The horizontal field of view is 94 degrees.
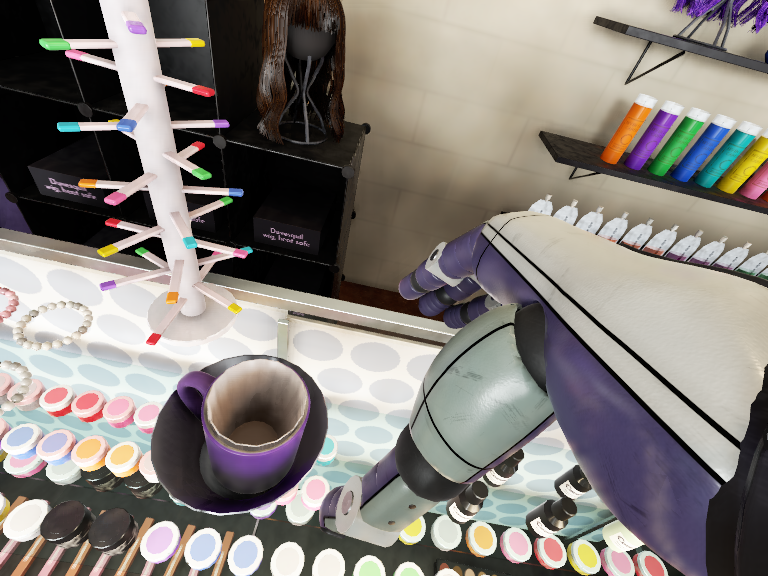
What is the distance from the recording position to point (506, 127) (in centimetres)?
138.9

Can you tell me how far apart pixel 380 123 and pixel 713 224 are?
4.943 ft

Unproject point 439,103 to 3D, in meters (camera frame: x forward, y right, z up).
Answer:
(1.356, 0.209, 0.696)

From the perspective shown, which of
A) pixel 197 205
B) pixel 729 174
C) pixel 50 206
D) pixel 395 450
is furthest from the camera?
pixel 729 174

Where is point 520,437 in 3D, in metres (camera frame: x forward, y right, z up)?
(0.081, 0.031, -0.034)

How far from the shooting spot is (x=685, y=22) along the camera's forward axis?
1.13 metres

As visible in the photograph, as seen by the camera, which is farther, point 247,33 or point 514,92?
point 514,92

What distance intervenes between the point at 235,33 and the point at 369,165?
77.0 centimetres

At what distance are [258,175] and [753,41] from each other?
164.6 cm

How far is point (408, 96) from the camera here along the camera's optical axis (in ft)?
4.43

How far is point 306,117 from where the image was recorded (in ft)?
2.99

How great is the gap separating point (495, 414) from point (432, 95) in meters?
1.47

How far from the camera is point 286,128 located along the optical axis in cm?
98.8

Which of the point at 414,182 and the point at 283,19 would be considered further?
the point at 414,182

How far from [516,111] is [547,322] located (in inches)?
59.53

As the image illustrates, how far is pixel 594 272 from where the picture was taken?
0.233 feet

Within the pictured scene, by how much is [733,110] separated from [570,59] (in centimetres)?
62.7

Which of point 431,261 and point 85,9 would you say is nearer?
point 431,261

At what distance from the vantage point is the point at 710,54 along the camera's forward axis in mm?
975

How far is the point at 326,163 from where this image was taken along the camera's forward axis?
2.905 ft

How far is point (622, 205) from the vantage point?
1.55 m

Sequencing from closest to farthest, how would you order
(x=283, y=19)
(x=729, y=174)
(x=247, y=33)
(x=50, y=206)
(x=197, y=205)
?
(x=283, y=19)
(x=247, y=33)
(x=197, y=205)
(x=50, y=206)
(x=729, y=174)

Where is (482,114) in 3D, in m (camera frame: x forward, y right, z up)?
(1.367, 0.374, 0.659)
